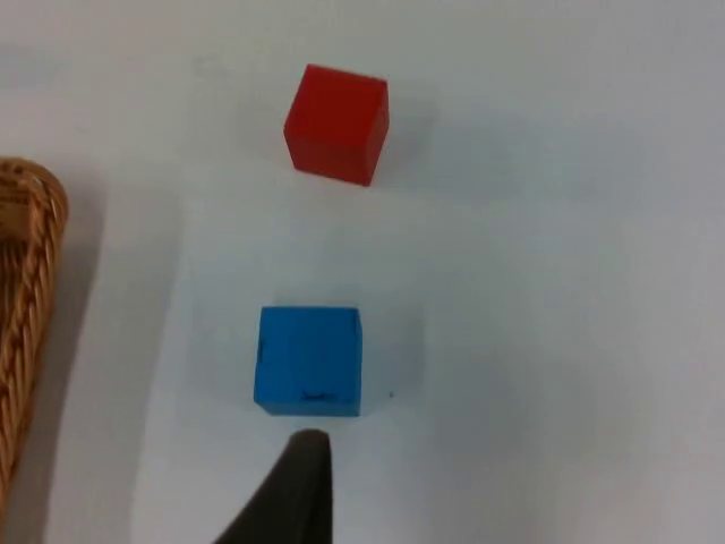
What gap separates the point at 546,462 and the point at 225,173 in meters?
0.255

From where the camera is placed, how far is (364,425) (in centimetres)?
37.4

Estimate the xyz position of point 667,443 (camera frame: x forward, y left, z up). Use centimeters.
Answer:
(36.1, -15.9, -7.9)

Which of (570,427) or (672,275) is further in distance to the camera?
(672,275)

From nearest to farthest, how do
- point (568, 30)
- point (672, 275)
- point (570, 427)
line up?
point (570, 427), point (672, 275), point (568, 30)

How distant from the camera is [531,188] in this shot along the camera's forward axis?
41.9 centimetres

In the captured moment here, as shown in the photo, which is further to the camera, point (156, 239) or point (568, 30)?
point (568, 30)

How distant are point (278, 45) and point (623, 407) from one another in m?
0.315

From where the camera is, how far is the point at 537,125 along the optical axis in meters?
0.435

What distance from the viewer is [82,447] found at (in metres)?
0.379

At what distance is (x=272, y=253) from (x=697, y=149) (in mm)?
264

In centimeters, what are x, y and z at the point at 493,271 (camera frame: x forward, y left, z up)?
(40.1, -7.7, 1.2)

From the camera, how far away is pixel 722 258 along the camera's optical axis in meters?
0.396

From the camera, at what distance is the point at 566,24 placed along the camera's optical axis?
46.1 cm

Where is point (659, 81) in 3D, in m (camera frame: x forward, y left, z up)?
(0.441, -0.189, 0.133)

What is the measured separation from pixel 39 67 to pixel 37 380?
0.726 feet

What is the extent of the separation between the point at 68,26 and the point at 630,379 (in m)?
0.431

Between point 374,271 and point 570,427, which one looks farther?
point 374,271

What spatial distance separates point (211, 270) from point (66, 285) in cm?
8.6

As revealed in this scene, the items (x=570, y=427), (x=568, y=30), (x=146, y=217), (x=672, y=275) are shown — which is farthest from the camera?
(x=568, y=30)

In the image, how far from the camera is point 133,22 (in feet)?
1.580

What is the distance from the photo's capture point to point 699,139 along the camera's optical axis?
1.391 ft

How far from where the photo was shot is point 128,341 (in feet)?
1.309
